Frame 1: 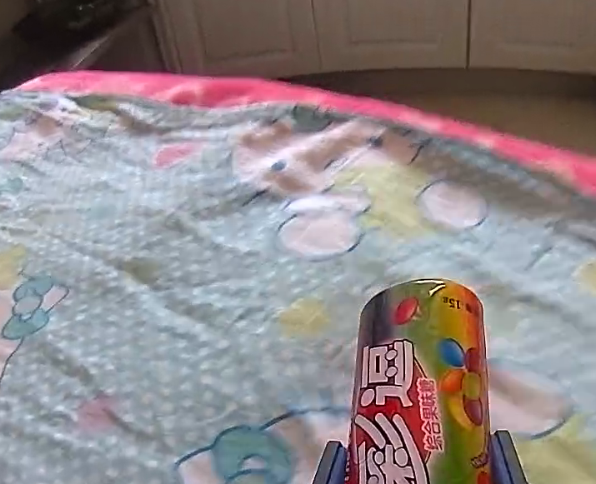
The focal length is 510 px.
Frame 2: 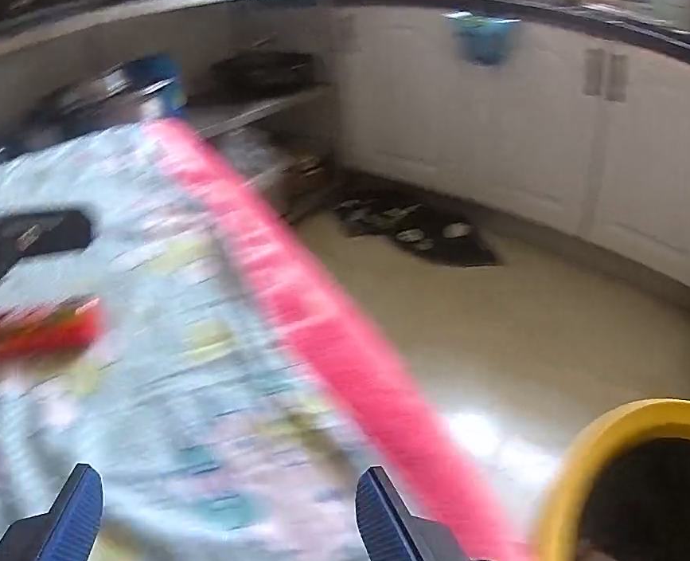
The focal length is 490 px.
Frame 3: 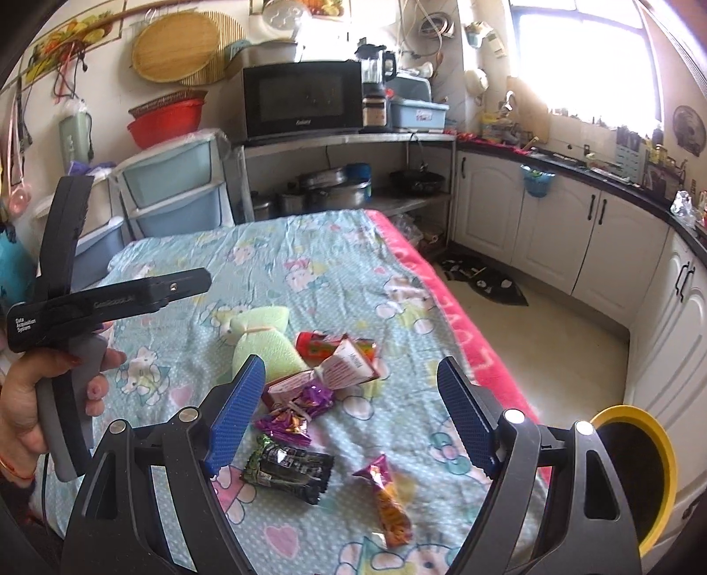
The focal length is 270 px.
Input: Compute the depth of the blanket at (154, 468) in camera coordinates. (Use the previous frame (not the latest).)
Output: 20.4 centimeters
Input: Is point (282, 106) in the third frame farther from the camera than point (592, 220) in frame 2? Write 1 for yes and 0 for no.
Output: 0
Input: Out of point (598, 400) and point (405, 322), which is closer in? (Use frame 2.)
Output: point (598, 400)
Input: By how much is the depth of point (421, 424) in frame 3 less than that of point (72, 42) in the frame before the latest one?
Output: 86.3 centimeters
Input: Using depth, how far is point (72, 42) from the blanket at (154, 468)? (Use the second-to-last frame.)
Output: 134.9 centimeters
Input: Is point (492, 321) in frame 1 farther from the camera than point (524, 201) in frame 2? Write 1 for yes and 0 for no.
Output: 0
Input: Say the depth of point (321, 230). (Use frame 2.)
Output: 152.8 centimeters
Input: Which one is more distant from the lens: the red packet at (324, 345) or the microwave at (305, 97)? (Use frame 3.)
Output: the microwave
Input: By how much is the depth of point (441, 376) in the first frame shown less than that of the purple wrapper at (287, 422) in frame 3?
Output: 11.9 centimeters
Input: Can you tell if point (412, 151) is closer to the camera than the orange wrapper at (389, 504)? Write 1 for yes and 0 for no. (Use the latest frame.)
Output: 0
